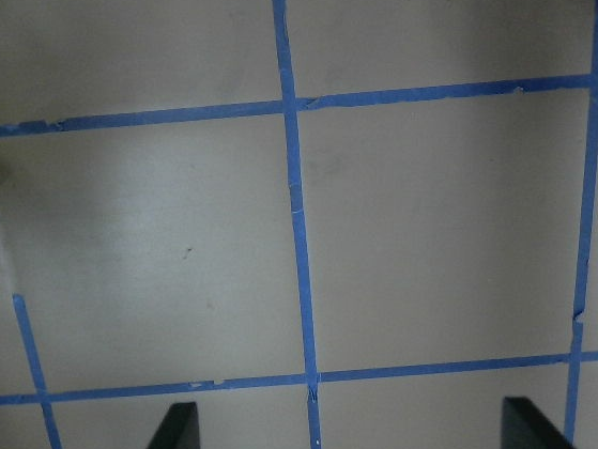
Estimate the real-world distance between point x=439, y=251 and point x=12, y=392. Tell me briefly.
They're about 15.9 inches apart.
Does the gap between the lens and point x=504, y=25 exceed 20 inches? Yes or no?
no
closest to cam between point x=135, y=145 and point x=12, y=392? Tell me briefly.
Closer: point x=135, y=145
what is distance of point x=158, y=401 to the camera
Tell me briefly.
18.0 inches, roughly.
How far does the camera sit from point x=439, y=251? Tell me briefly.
Estimated at 16.4 inches.
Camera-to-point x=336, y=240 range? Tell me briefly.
It's 16.3 inches away.
